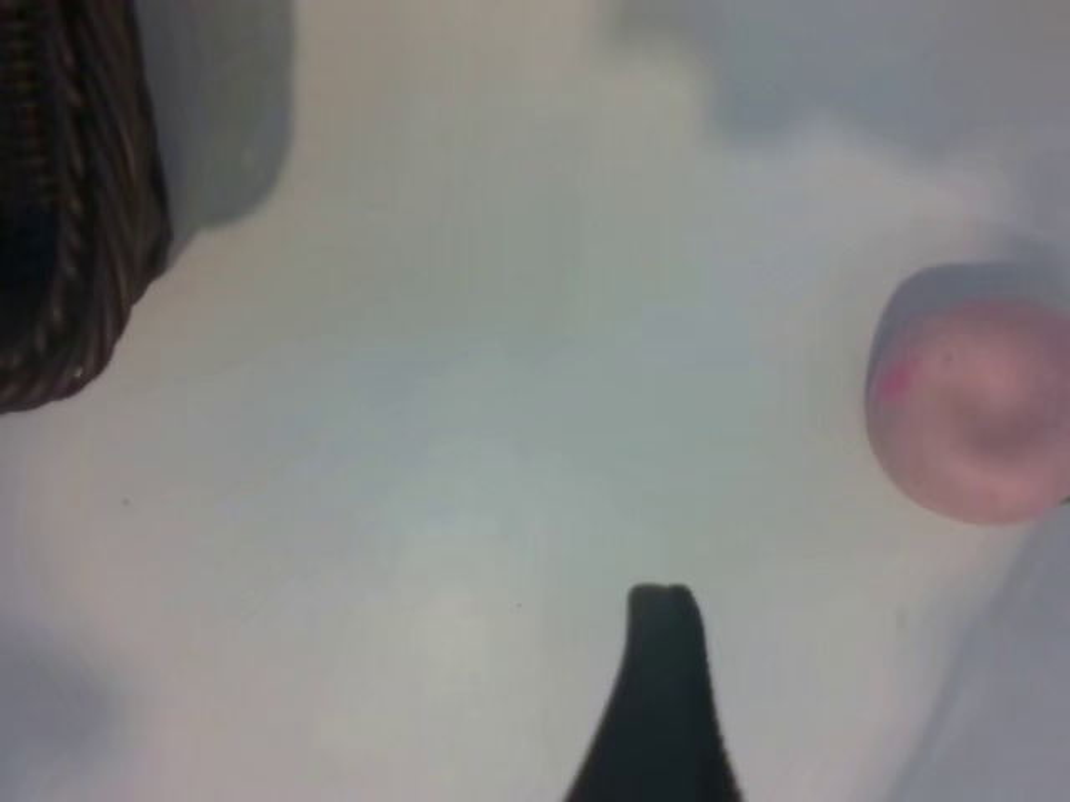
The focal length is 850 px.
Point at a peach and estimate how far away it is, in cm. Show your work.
Position in the image: (973, 400)
Opposite edges: (968, 303), (968, 520)
Span in pixels = 520 - 303 = 217 px
True span ≈ 5.2 cm
Depth = focal length * true span / span in pixels = 850 * 5.2 / 217 = 20.4 cm
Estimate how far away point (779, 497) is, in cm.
22.7
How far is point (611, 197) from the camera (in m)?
0.226
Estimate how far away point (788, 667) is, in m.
0.228
